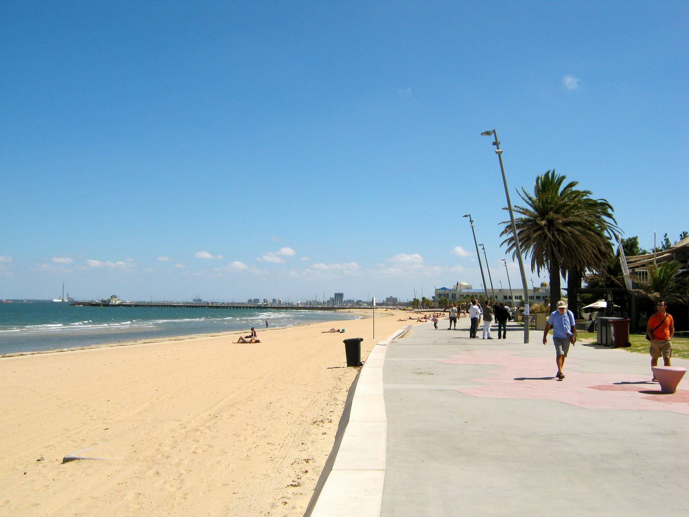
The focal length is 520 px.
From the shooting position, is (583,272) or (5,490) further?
(583,272)

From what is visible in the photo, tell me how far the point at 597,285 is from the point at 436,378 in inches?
1746

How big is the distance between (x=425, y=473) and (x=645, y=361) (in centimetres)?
1063

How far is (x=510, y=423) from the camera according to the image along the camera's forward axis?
6.33 metres

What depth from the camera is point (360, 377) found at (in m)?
10.4

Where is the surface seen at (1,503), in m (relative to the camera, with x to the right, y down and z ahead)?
(-3.83, 2.73, 5.79)

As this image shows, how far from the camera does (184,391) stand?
40.9 ft

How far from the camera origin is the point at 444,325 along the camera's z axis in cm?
3722

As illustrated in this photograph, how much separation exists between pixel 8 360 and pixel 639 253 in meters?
57.6

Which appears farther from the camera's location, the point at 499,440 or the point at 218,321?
the point at 218,321

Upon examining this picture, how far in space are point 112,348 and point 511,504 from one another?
2782 centimetres

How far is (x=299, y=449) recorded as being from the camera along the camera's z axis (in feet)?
22.2

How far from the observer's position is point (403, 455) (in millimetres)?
5047

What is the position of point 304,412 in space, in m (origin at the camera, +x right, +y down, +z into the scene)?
(-0.70, 2.68, 9.03)

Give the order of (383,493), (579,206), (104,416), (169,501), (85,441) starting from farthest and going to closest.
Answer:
(579,206), (104,416), (85,441), (169,501), (383,493)

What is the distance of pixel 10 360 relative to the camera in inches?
871

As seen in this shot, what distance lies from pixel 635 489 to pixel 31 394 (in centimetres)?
1356

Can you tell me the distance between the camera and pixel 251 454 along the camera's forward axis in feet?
22.4

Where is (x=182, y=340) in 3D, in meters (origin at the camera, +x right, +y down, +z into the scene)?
(-10.73, 5.45, 34.41)

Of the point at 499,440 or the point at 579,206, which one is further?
the point at 579,206

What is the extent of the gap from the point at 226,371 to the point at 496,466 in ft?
40.3

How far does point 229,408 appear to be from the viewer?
986 centimetres

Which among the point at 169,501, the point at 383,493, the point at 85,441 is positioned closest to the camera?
the point at 383,493
